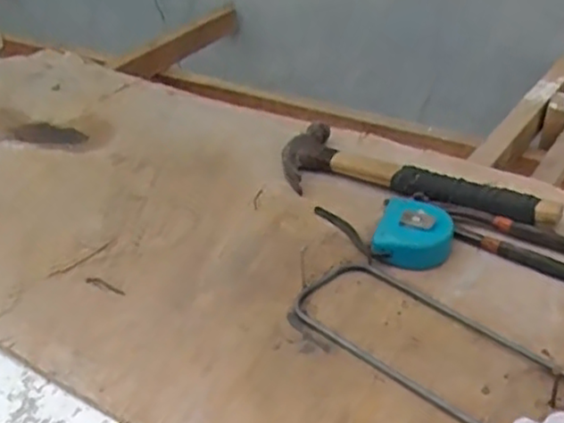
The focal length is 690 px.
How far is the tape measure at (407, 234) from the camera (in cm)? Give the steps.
Edge pixels: (373, 234), (454, 233)
Actual size ≈ 8.4 cm
Size in pixels = √((454 − 373)² + (234 − 233)²) = 81 px
Depth = focal length × actual size ÷ size in pixels = 690 × 8.4 ÷ 81 = 71.6 cm
